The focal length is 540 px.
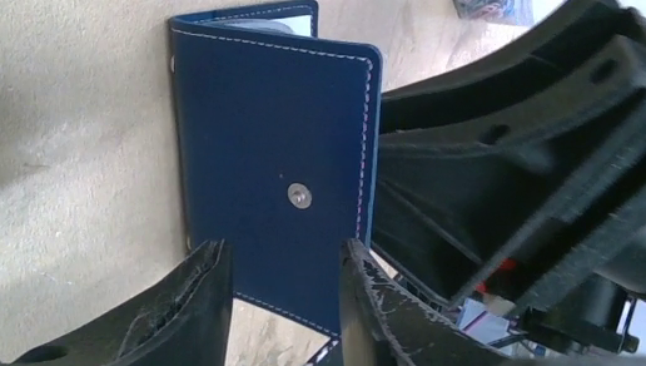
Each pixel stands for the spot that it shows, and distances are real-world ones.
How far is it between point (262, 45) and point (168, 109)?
5.3 centimetres

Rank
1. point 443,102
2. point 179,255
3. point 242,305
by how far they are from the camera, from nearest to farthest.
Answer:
point 443,102, point 179,255, point 242,305

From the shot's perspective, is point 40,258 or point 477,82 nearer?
point 40,258

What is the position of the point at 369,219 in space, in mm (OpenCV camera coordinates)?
(14, 11, 166)

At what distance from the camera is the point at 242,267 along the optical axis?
0.658ft

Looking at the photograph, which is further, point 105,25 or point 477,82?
point 477,82

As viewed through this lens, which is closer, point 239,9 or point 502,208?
point 502,208

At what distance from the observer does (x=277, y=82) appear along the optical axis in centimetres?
16.1

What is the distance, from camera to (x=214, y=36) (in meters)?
0.169

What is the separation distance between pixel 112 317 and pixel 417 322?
50 mm

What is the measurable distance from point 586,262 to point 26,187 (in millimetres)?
169

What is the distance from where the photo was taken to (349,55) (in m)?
0.146

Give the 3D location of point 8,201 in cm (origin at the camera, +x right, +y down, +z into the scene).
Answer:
(-9.2, 0.5, 15.4)

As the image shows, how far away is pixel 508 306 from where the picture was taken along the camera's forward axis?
0.182 m

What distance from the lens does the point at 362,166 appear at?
0.159 m

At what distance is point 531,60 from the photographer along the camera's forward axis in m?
0.180

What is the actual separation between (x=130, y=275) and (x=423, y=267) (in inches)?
4.24

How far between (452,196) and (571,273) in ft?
0.140

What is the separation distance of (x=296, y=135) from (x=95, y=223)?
76mm

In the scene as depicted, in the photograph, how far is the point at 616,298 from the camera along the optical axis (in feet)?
1.392

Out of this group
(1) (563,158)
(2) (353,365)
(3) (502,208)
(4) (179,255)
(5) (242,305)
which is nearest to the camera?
(2) (353,365)

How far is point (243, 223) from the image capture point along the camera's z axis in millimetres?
193

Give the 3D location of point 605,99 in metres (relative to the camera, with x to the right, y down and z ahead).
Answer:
(0.071, -0.021, 0.134)
